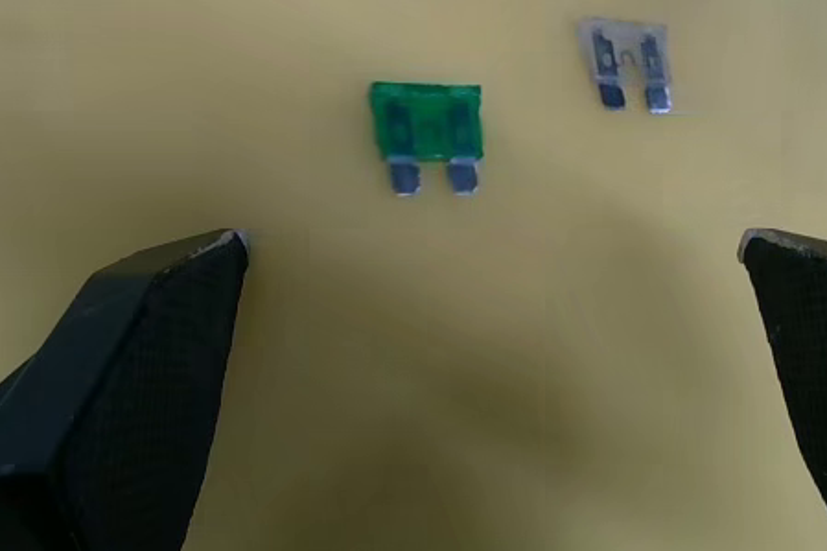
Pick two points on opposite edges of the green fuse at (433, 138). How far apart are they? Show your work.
Actual span ≈ 1.8 cm
Opposite edges: (374, 138), (483, 138)
Span in pixels = 483 − 374 = 109 px
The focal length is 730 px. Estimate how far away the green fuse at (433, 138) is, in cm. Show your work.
Distance = focal length × actual span ÷ span in pixels = 730 × 1.8 ÷ 109 = 12.1 cm
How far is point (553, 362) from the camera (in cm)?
11.0
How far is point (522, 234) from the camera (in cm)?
11.9
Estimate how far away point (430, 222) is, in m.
0.116
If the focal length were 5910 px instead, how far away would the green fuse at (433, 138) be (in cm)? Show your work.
Distance = focal length × actual span ÷ span in pixels = 5910 × 1.8 ÷ 109 = 97.6 cm
